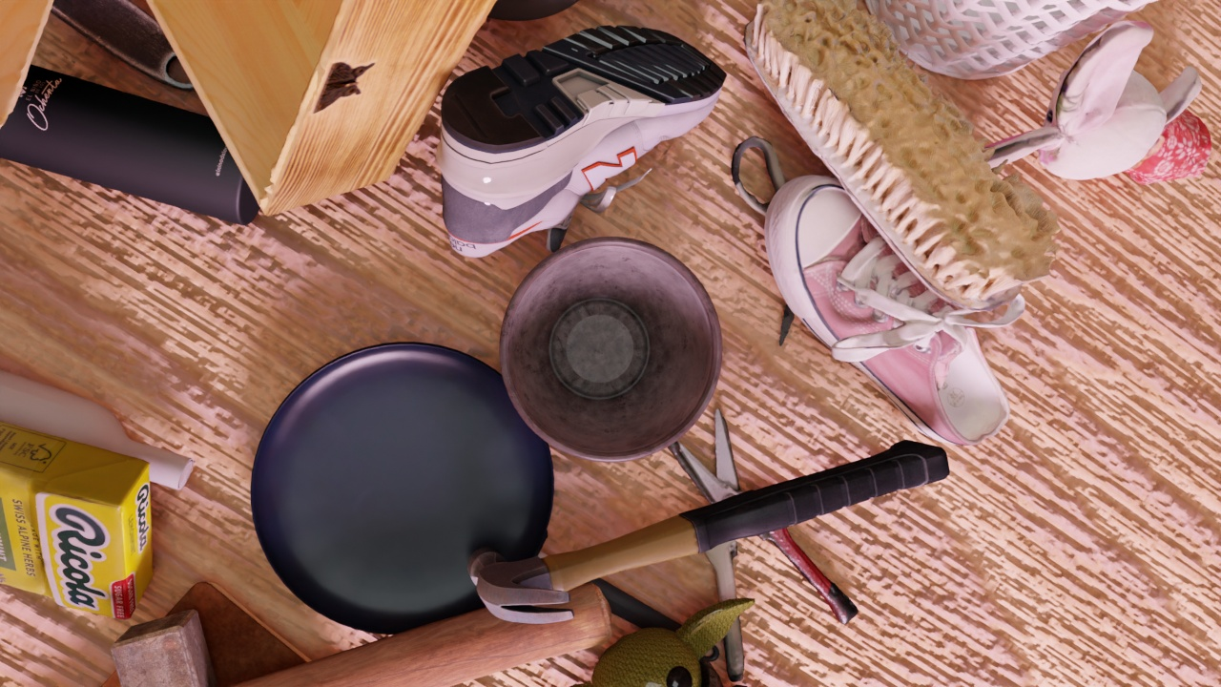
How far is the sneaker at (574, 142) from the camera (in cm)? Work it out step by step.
Edge pixels: (441, 183), (724, 78)
Actual size parallel to the image plane ~ 19.9 cm
Size in pixels = sqrt((724 - 441)**2 + (183 - 78)**2) = 302 px
Focal length ~ 880 px
Depth = focal length * actual size / size in pixels = 880 * 19.9 / 302 = 58.0 cm
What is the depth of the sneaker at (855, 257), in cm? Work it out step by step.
Edge pixels: (774, 194), (996, 433)
Actual size parallel to the image plane ~ 22.7 cm
Size in pixels = sqrt((996 - 774)**2 + (433 - 194)**2) = 326 px
Depth = focal length * actual size / size in pixels = 880 * 22.7 / 326 = 61.3 cm
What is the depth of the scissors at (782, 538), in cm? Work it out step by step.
Edge pixels: (714, 410), (854, 614)
Actual size parallel to the image plane ~ 18.0 cm
Size in pixels = sqrt((854 - 714)**2 + (614 - 410)**2) = 247 px
Depth = focal length * actual size / size in pixels = 880 * 18.0 / 247 = 64.1 cm
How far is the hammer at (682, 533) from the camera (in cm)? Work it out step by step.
Edge pixels: (481, 596), (948, 472)
Actual size parallel to the image plane ~ 31.9 cm
Size in pixels = sqrt((948 - 481)**2 + (596 - 472)**2) = 483 px
Depth = focal length * actual size / size in pixels = 880 * 31.9 / 483 = 58.1 cm
